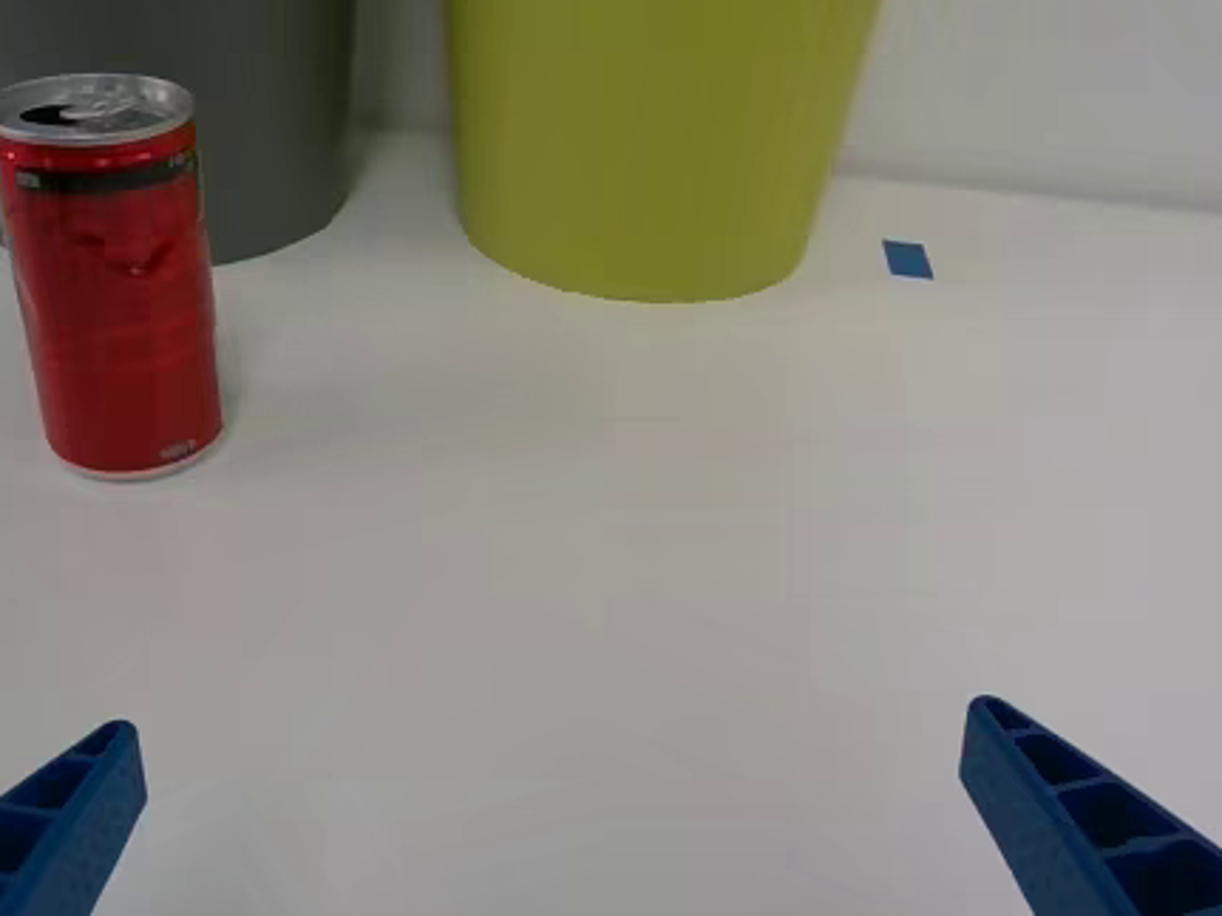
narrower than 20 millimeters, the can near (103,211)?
No.
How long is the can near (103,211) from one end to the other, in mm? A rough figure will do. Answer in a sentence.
It's 113 millimeters long.
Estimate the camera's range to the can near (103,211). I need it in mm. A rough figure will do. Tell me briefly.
Estimated at 276 millimeters.
